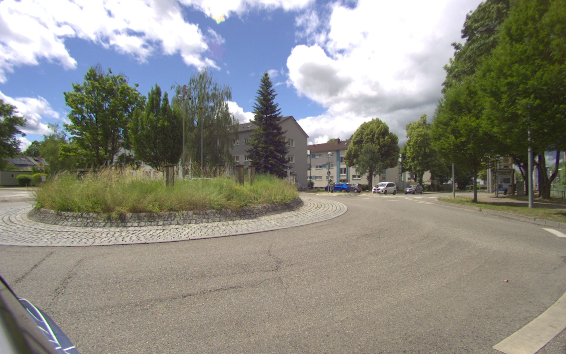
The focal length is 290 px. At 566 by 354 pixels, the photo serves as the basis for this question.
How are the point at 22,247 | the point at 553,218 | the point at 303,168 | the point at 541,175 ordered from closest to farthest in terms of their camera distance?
1. the point at 22,247
2. the point at 553,218
3. the point at 541,175
4. the point at 303,168

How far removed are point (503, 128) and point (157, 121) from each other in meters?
26.8

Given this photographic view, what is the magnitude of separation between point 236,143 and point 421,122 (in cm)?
4815

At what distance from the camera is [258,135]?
4159cm

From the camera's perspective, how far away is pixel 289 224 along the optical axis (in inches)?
377

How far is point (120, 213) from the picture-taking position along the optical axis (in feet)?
30.1

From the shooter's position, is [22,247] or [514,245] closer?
[514,245]

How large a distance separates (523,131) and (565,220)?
3.30 m

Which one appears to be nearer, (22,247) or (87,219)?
(22,247)

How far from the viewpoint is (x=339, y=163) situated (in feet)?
224

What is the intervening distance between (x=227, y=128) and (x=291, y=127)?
14.7 m

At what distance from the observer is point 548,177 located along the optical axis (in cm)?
1911

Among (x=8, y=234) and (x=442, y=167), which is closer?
(x=8, y=234)

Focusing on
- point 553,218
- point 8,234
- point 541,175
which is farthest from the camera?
point 541,175

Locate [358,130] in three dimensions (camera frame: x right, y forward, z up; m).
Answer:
(15.98, 59.18, 8.88)

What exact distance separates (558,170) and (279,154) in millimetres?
27994

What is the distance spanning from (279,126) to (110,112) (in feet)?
78.5

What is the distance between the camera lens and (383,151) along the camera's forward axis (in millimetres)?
53975

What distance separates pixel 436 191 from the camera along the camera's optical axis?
72392 millimetres

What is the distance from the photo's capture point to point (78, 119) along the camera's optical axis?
37052 mm

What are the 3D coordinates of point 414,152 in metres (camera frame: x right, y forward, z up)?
(30.73, 66.29, 5.11)

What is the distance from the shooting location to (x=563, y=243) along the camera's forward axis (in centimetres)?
682

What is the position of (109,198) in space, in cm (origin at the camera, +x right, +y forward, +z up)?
(-547, 949, -71)
